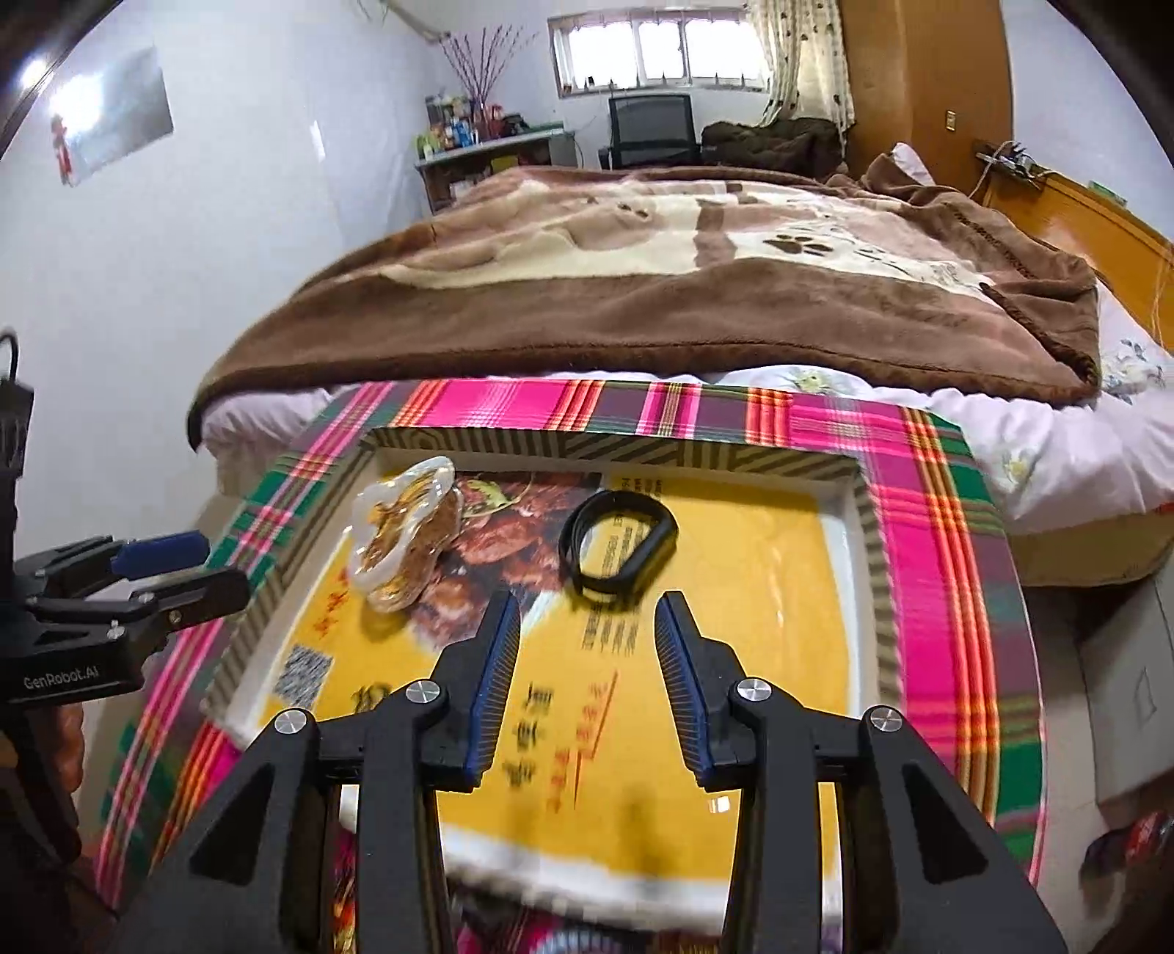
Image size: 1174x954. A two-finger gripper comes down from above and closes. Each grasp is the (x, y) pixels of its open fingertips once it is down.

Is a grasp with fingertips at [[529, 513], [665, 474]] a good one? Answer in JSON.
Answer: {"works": false, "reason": "slips"}

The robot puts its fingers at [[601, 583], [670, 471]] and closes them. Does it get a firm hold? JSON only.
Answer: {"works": false, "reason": "finger_hits_object"}

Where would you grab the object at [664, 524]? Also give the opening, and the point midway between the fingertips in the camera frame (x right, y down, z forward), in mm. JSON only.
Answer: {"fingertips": [[542, 555], [696, 536]], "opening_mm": 83, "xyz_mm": [19, 28, 239]}

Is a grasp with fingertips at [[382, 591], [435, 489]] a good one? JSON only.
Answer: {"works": false, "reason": "too_narrow"}

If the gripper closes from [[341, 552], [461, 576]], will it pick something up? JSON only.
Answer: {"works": true}

